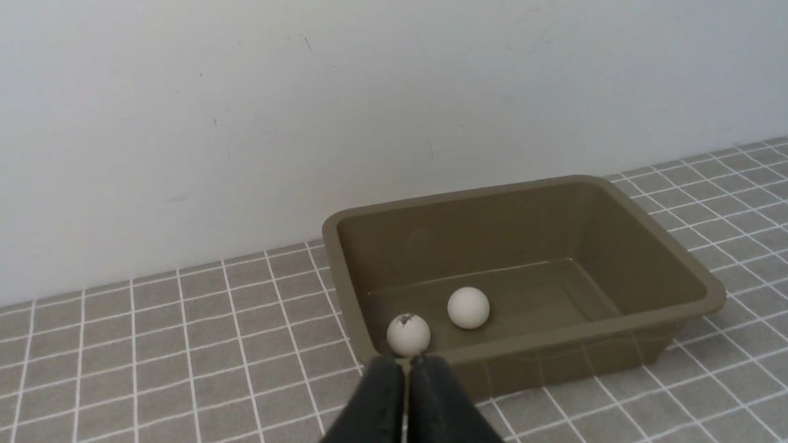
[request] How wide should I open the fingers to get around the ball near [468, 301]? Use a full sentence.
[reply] Edge to edge, the ball near [468, 301] spans 0.040 meters.
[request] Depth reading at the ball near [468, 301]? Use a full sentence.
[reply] The depth at the ball near [468, 301] is 0.605 meters.
